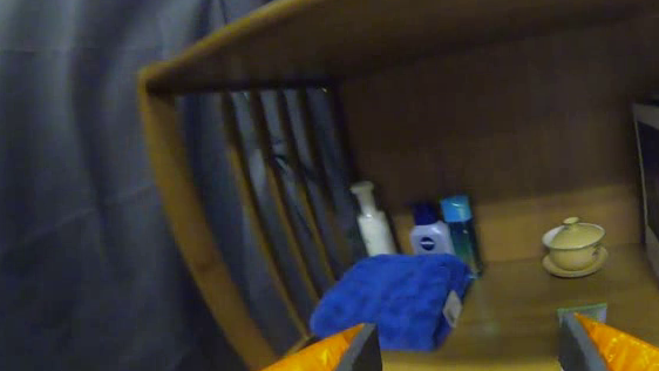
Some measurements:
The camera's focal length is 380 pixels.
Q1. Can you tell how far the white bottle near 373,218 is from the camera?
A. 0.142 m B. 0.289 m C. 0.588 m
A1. C

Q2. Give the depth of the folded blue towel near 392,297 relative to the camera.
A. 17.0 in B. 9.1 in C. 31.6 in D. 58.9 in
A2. A

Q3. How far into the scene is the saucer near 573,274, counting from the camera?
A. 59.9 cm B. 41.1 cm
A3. B

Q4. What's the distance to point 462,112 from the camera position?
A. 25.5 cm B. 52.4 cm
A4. B

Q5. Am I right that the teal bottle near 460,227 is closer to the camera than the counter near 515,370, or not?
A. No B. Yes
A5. A

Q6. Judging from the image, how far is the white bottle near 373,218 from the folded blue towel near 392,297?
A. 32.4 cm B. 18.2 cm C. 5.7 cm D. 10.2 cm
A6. B

